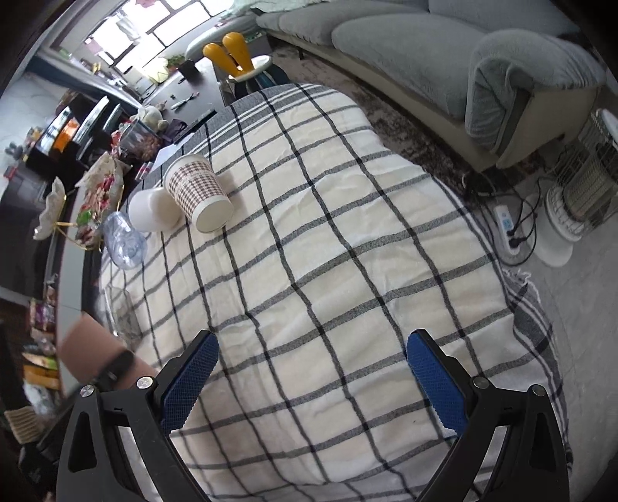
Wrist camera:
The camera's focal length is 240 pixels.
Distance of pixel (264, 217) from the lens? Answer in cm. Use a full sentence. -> Pixel (264, 217) has a depth from the camera of 25.3 cm.
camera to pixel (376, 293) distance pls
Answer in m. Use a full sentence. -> Pixel (376, 293) has a depth from the camera of 0.196 m.
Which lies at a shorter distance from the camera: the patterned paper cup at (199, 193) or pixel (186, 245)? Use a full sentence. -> Of the patterned paper cup at (199, 193) and pixel (186, 245), the lower depth value goes to the patterned paper cup at (199, 193).
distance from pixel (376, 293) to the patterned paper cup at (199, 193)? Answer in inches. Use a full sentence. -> The real-world distance between pixel (376, 293) and the patterned paper cup at (199, 193) is approximately 8.1 in.
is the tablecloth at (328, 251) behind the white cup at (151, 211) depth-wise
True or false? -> False
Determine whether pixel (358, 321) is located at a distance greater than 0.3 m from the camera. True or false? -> False
